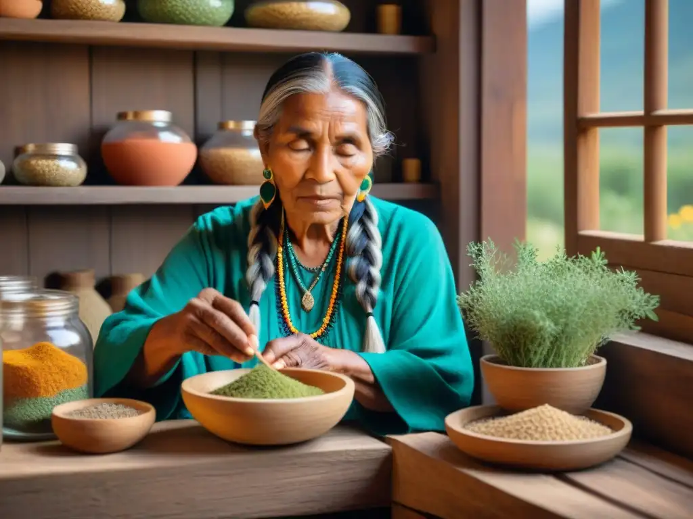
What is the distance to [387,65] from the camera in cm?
297

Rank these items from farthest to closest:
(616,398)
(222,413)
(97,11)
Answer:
(97,11)
(616,398)
(222,413)

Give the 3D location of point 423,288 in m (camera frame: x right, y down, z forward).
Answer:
(0.16, 0.06, 1.83)

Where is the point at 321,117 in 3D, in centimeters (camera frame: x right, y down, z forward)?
(-5, -27, 170)

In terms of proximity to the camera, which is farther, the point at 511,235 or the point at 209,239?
the point at 511,235

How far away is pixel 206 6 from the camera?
8.27ft

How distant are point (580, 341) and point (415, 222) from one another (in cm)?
60

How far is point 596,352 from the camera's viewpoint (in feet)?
5.44

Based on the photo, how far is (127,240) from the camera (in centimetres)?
282

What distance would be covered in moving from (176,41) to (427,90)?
0.81 meters

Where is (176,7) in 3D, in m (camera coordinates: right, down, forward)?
(-0.47, -0.70, 2.51)

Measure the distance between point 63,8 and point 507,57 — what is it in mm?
1261

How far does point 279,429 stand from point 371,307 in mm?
510

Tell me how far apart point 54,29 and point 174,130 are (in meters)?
0.42

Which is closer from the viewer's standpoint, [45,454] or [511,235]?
[45,454]

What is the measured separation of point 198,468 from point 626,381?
0.76 m

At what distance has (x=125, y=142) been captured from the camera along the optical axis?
255 cm

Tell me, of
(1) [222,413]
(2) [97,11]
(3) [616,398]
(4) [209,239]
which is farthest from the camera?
(2) [97,11]

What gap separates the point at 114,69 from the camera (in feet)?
8.96

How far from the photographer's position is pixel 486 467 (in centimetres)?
131

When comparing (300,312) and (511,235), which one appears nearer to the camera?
(300,312)

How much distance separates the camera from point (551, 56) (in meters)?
3.18

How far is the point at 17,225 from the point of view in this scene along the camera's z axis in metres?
2.71
